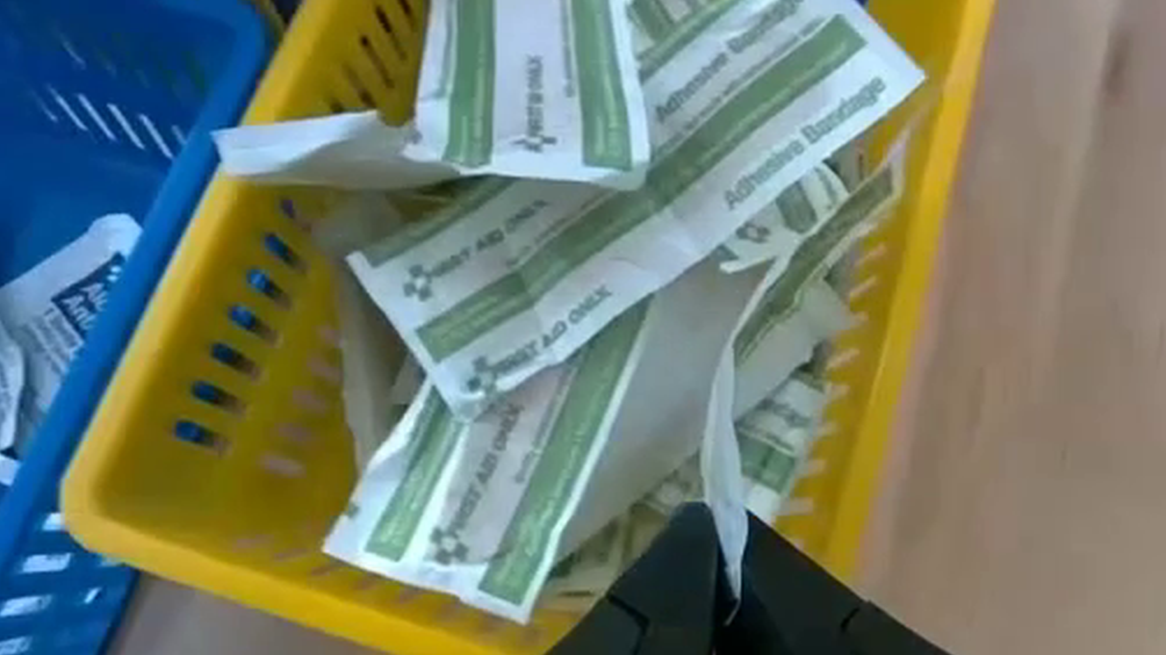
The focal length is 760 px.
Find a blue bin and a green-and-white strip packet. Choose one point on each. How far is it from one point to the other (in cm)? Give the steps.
Blue bin: at (70, 89), depth ≈ 16.0 cm
Green-and-white strip packet: at (530, 110), depth ≈ 11.2 cm
Offset in the image plane ≈ 11.0 cm
Depth offset = 16.0 − 11.2 = 4.8 cm
Distance = √(offset in the image plane² + depth offset²) = √(11.0² + 4.8²) = 12.0 cm
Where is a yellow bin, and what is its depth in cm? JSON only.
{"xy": [210, 507], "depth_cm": 12.7}
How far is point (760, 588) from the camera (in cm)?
7.9
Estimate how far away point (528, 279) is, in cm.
12.1
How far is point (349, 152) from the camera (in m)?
0.113
